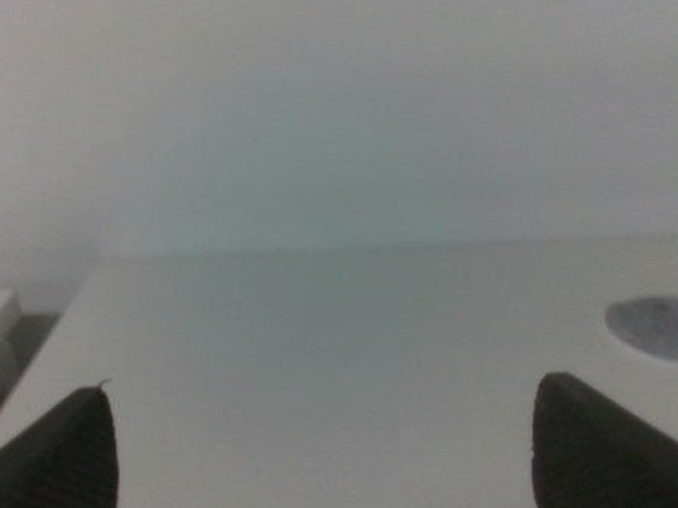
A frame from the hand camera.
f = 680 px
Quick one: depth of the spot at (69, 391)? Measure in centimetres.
Around 47.0 cm.
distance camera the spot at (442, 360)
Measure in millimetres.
Around 484 mm.
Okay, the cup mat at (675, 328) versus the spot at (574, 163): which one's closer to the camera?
The cup mat at (675, 328).
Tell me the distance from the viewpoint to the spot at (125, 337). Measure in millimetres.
Around 533 mm.
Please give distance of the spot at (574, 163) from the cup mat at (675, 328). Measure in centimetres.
Around 18.4 cm.
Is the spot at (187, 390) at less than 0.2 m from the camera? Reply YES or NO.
NO.
